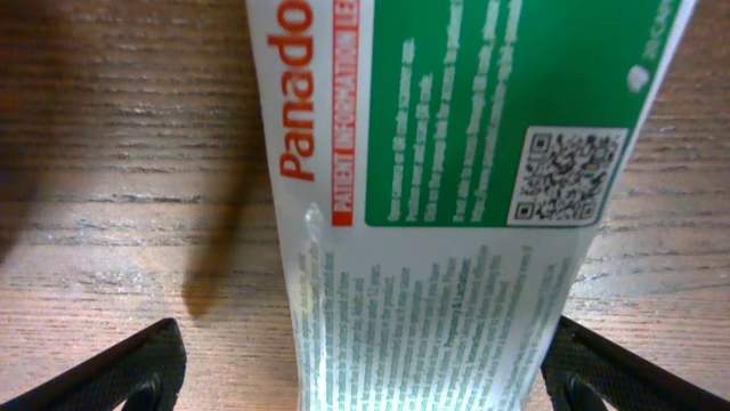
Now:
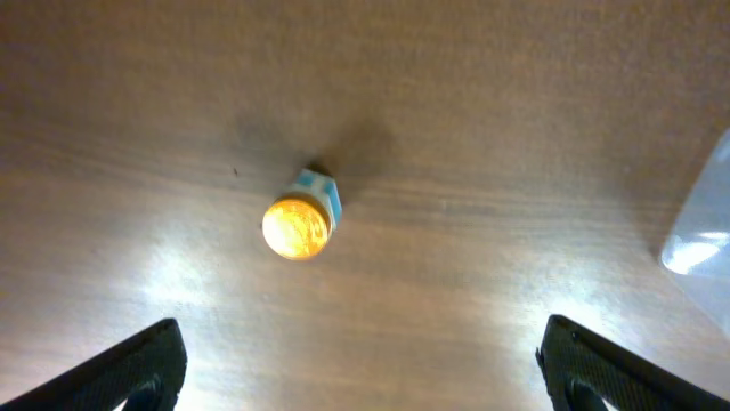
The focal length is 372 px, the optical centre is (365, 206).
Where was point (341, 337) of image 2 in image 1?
out of view
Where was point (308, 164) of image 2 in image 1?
out of view
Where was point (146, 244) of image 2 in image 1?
out of view
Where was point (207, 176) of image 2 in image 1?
out of view
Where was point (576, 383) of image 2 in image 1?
on the gripper
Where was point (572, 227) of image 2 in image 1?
[665, 253]
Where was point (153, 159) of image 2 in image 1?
out of view
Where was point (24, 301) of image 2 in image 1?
out of view
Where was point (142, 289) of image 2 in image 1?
out of view
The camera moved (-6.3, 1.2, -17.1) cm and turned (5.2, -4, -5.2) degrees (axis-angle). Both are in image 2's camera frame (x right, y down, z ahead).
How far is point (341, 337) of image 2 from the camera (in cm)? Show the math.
Same point in image 1: out of view, so can't triangulate
Depth ≈ 31.7 cm
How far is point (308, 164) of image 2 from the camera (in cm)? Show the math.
Same point in image 1: out of view, so can't triangulate
Depth ≈ 25.6 cm
